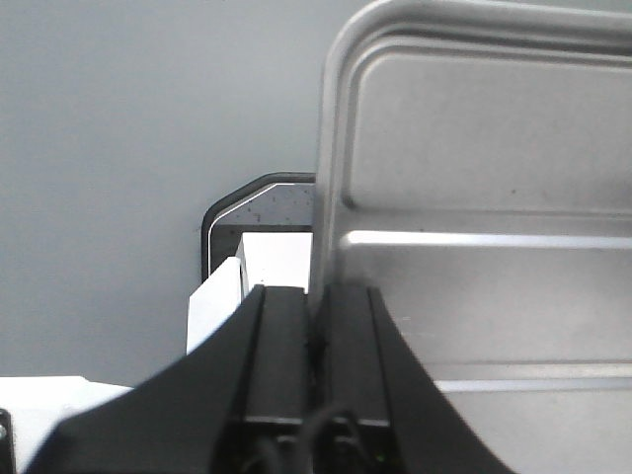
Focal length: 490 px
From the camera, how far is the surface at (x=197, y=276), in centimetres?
105.3
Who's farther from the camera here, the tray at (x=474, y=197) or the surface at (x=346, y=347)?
tray at (x=474, y=197)
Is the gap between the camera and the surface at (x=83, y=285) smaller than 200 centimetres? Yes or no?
yes
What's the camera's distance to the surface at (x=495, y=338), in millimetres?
136
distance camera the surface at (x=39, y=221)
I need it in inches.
39.6
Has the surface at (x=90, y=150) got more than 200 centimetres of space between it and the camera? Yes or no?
no
